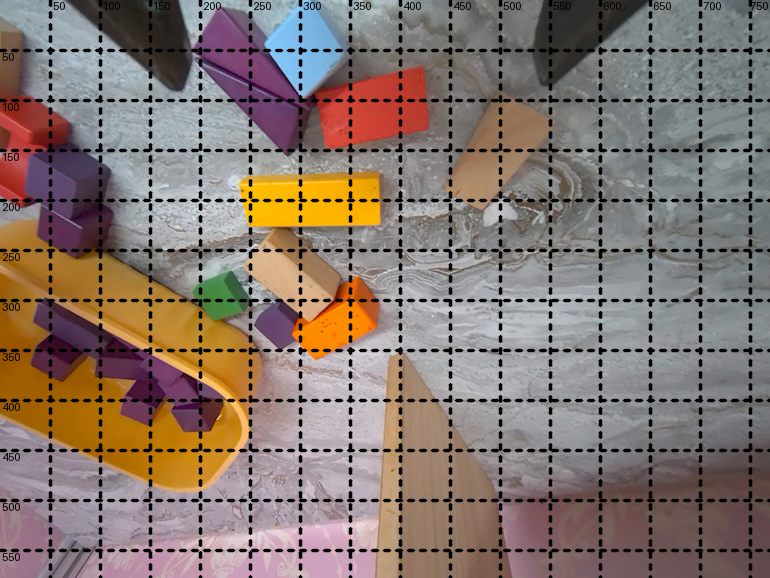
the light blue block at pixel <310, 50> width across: 0.032 m.
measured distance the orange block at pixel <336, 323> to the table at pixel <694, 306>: 0.252 m.
